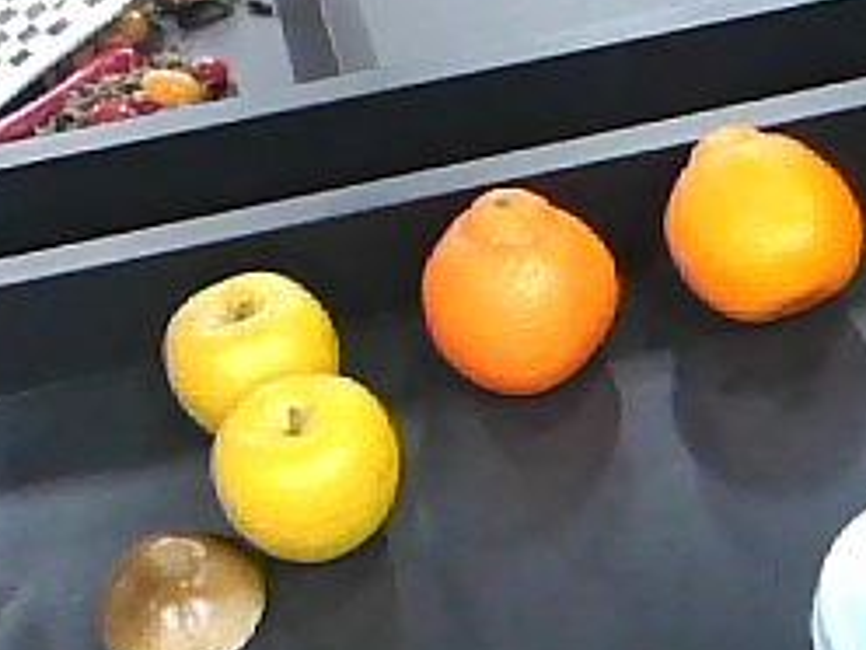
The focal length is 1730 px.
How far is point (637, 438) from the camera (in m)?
0.794
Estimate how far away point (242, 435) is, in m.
0.737
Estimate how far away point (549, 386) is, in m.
0.809
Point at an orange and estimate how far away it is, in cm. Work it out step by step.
Pixel: (515, 284)
Opposite edges: (441, 236), (594, 351)
Size in the image = √((594 − 441)² + (351 − 236)²) = 191 px
Actual size ≈ 8.9 cm
Depth = focal length × actual size ÷ size in the image = 1730 × 8.9 ÷ 191 = 80.6 cm
